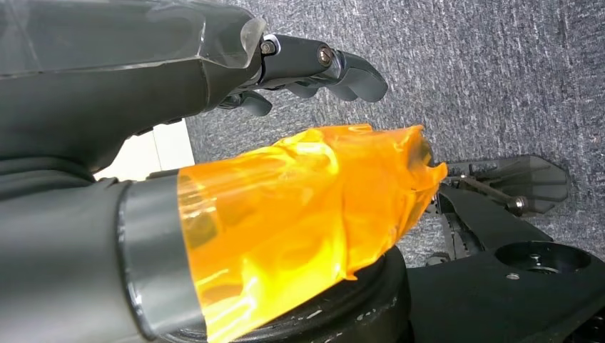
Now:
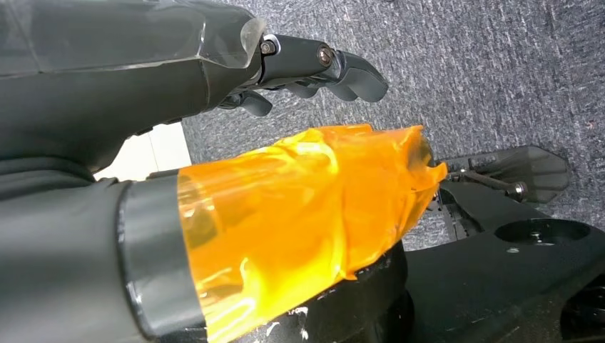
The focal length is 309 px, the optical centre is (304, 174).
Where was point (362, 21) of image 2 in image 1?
[370, 17]
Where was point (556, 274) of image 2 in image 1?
[556, 308]
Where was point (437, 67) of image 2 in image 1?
[444, 69]
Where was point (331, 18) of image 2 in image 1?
[339, 11]
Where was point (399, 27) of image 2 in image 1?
[408, 25]
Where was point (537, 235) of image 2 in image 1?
[537, 258]
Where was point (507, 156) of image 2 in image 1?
[508, 164]
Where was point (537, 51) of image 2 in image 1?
[547, 59]
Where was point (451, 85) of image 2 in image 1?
[457, 88]
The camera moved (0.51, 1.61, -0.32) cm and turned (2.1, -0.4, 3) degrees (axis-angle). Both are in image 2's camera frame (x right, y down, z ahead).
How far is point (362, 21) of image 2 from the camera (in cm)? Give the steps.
Match in image 1: (370, 17)
Lens distortion: small
With the camera's turn undone = (370, 17) rotated by (-2.1, 0.4, -3) degrees = (363, 28)
Shift in y = 28 - 21 = 7 px, too small to triangulate
Depth ≈ 71.3 cm
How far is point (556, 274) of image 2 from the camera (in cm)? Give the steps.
Match in image 1: (556, 308)
Lens distortion: small
With the camera's turn undone = (556, 308) rotated by (-2.1, 0.4, -3) degrees = (571, 309)
Shift in y = 309 - 274 = 35 px
Pixels from centre = 309 - 174 = 135 px
Depth = (focal length · move down - pixels from centre · move ahead) / shift = (309 · 1.61 - 135 · (-0.32)) / 35 = (497.49 - (-43.2)) / 35 = 540.69 / 35 = 15.4 cm
